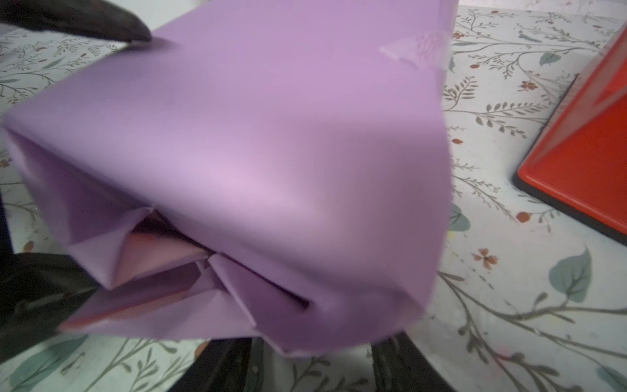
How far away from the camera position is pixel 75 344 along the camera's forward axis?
4.05 inches

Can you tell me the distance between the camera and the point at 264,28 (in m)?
0.097

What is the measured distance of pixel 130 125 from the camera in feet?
0.202

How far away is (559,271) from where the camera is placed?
0.355 feet

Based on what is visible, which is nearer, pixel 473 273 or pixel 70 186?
pixel 70 186

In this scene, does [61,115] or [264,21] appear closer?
[61,115]

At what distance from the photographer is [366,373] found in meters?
0.090

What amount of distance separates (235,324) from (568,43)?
38.8 centimetres

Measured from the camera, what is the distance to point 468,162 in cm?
15.0

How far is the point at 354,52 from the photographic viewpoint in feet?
0.266

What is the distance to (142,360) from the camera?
9.8 centimetres

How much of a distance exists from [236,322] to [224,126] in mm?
52

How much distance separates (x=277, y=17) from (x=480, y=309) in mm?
159

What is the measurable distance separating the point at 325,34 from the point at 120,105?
0.255ft

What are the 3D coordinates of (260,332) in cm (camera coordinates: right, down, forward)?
(-1.4, 3.7, 6.2)

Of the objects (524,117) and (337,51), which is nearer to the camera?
(337,51)

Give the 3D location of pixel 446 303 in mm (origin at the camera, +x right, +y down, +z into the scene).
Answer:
(64, 49, 103)

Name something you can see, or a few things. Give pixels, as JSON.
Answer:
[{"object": "red tape dispenser", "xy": [577, 152]}]
